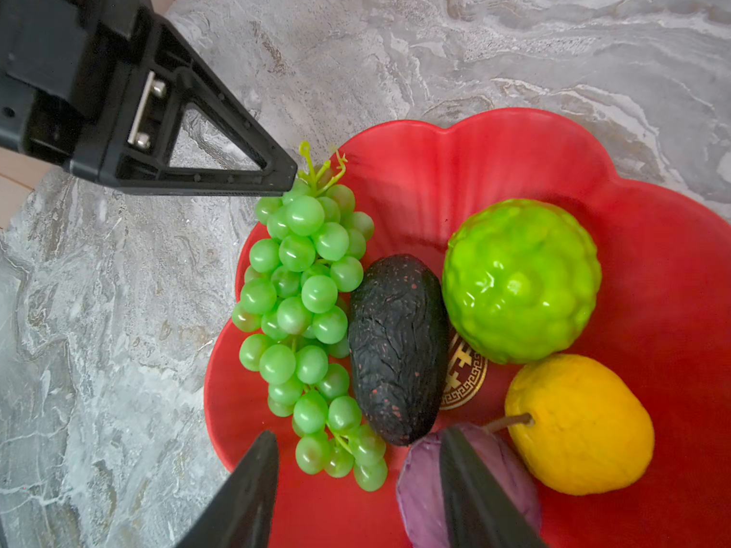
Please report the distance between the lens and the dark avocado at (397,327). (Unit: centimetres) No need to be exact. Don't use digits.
fifteen centimetres
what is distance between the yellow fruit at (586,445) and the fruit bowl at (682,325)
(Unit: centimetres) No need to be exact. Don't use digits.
six centimetres
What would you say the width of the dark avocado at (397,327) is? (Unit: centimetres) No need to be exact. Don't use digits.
five centimetres
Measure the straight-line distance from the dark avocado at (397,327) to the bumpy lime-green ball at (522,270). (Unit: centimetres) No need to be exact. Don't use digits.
six centimetres
